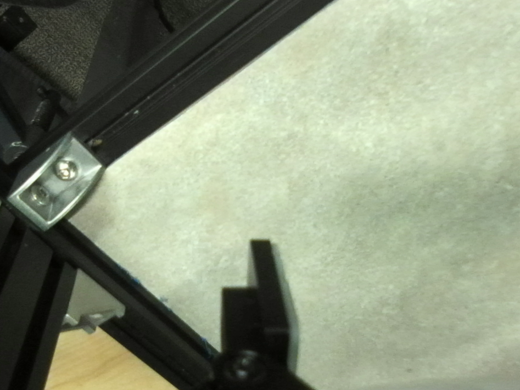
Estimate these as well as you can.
The silver bracket at (56, 180) is at a depth of 22.6 centimetres.
The maximum extent of the silver bracket at (56, 180) is roughly 3.4 centimetres.
The width of the silver bracket at (56, 180) is 2.3 centimetres.
